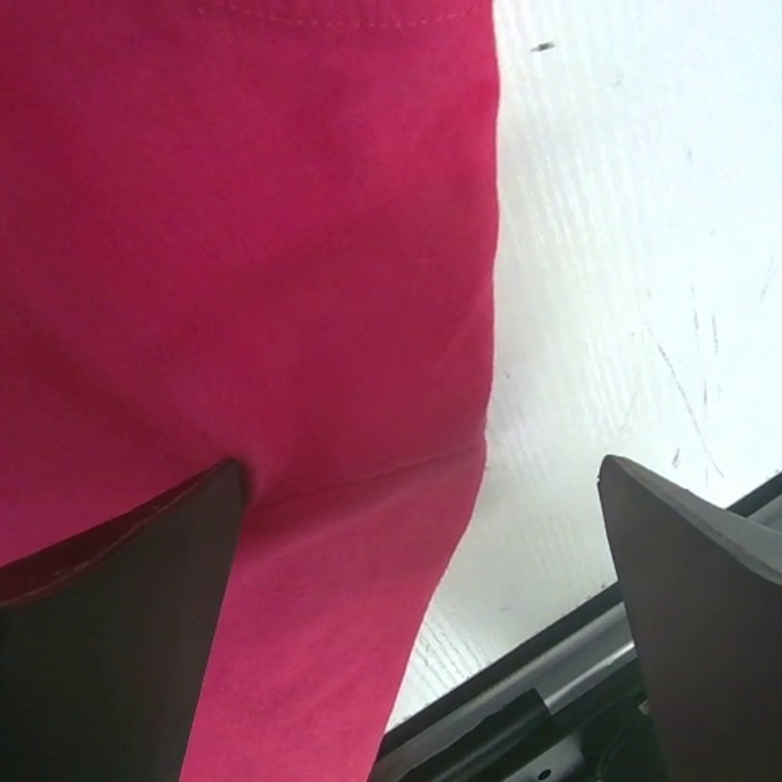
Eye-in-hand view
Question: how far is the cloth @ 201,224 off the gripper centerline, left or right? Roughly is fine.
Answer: I'd say 4 centimetres to the left.

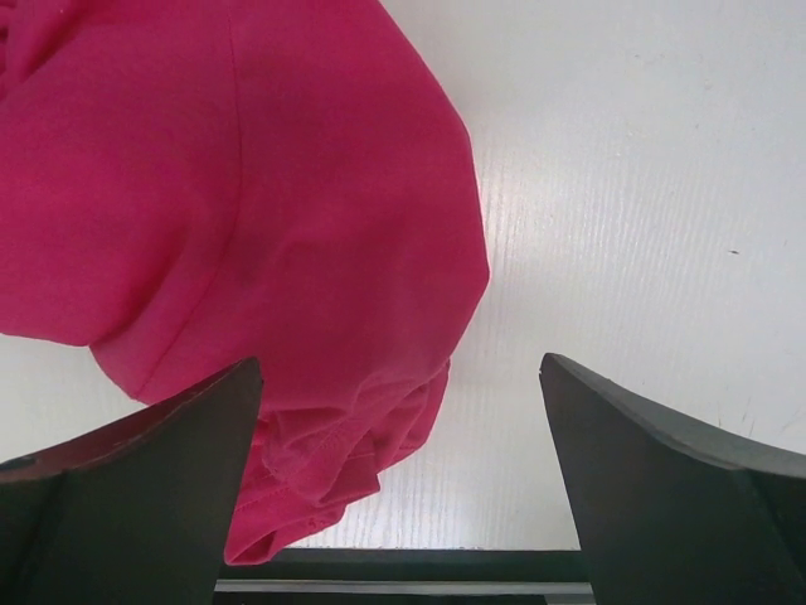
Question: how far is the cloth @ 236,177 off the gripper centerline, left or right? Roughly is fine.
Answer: I'd say 6 centimetres to the left.

